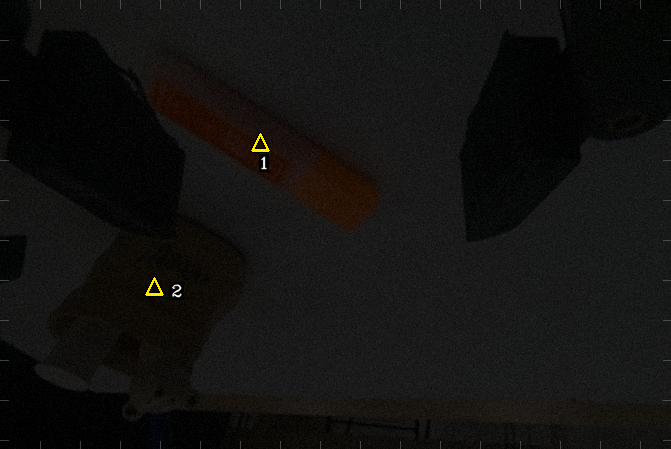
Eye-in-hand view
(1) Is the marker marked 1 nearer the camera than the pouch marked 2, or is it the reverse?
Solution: the marker
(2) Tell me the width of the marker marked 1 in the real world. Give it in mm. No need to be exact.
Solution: 25 millimetres
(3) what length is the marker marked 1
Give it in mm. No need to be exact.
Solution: 114 millimetres
